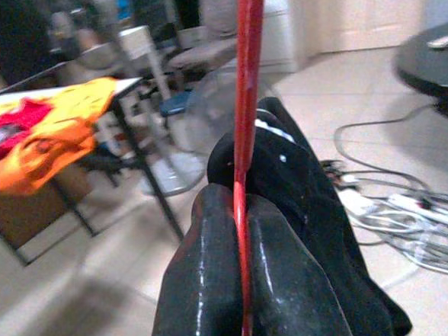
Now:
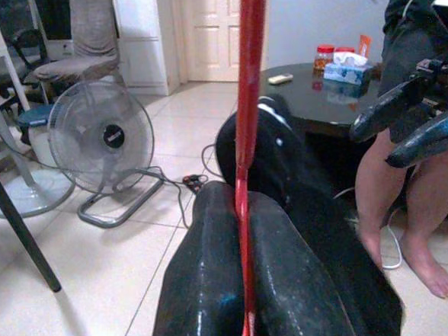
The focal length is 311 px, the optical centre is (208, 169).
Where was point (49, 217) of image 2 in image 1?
[187, 197]
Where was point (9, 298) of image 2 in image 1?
[158, 266]
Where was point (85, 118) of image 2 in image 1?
[215, 103]
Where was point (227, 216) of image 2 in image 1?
on the gripper
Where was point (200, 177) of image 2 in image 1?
[332, 162]
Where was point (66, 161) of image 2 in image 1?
[198, 145]
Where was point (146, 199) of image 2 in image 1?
hidden
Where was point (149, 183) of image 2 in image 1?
hidden
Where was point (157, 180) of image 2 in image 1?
hidden
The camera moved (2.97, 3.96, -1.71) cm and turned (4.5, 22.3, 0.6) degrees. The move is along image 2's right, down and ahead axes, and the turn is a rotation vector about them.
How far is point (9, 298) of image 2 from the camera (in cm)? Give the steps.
Same point in image 1: (158, 266)
Lens distortion: small
With the camera's turn undone = (158, 266) rotated by (-4.5, -22.3, -0.6) degrees = (15, 313)
Shift in y = 313 - 298 = 15 px
Pixels from centre = 313 - 169 = 144 px
Depth = (focal length * move down - pixels from centre * move ahead) / shift = (311 * 3.96 - 144 * (-1.71)) / 15 = (1231.56 - (-246.24)) / 15 = 1477.8 / 15 = 98.5 cm
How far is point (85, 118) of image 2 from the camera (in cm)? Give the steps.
Same point in image 1: (215, 103)
Lens distortion: small
With the camera's turn undone = (215, 103) rotated by (-4.5, -22.3, -0.6) degrees = (89, 125)
Shift in y = 125 - 118 = 7 px, too small to triangulate
Estimated depth ~ 112.7 cm
